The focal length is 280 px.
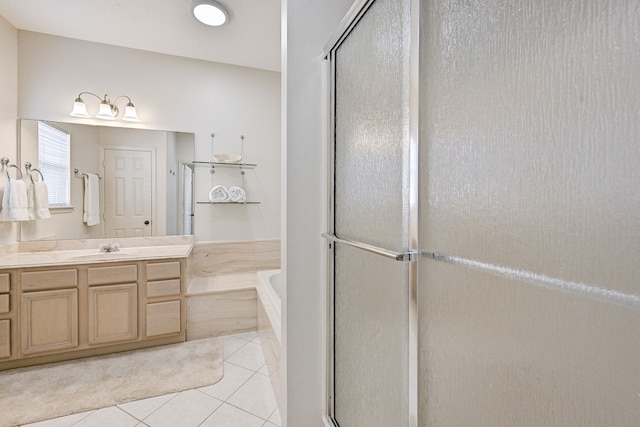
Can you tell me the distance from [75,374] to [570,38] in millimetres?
3080

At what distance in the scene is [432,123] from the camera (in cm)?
76

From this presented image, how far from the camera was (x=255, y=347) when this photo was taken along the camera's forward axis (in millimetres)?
2496

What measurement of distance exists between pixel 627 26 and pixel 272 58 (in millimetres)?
3023

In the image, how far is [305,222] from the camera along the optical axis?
1.41 m

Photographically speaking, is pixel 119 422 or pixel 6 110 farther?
pixel 6 110

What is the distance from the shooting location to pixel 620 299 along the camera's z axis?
412mm

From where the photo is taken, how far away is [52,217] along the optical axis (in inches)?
101

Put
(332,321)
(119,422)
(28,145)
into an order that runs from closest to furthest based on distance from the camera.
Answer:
(332,321) → (119,422) → (28,145)

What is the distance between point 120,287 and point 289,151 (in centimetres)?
195

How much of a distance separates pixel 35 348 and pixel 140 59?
262cm

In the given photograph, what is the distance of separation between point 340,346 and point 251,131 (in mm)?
2548

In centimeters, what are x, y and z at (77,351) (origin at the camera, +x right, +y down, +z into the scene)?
(-194, 110, 227)

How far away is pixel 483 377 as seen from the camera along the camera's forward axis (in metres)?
0.61

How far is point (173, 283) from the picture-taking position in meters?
2.46

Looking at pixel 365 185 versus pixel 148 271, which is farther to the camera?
pixel 148 271

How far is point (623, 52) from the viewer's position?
0.41 meters

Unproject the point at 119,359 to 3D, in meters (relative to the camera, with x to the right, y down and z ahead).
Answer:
(-1.60, 1.17, 2.27)

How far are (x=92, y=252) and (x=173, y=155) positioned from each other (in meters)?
1.16

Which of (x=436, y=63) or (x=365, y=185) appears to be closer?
(x=436, y=63)

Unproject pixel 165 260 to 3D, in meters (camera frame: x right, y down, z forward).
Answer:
(-1.33, 0.40, 2.44)

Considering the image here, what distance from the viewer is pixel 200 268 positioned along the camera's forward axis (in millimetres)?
2996

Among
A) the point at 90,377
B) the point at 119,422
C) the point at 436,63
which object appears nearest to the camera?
the point at 436,63
